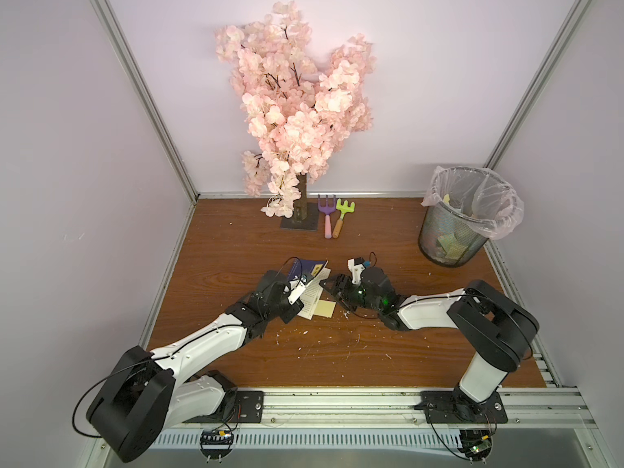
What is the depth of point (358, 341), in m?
0.86
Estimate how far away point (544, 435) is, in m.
0.72
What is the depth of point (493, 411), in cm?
73.4
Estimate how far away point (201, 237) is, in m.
1.12
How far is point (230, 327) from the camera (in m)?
0.58
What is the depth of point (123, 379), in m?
0.43
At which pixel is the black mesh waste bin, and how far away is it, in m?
(446, 237), 0.941 m
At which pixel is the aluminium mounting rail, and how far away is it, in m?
(289, 420), 0.740 m
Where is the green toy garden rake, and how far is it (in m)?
(343, 209), 1.187 m
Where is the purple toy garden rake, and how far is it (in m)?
(327, 209), 1.185 m
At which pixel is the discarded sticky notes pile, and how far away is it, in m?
(454, 250), 0.917 m
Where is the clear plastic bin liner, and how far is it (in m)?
(482, 199), 0.949 m
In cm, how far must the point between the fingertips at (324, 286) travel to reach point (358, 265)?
12.4
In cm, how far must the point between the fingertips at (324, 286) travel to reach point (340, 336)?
15.0
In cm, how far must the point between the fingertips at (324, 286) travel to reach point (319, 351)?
18.2
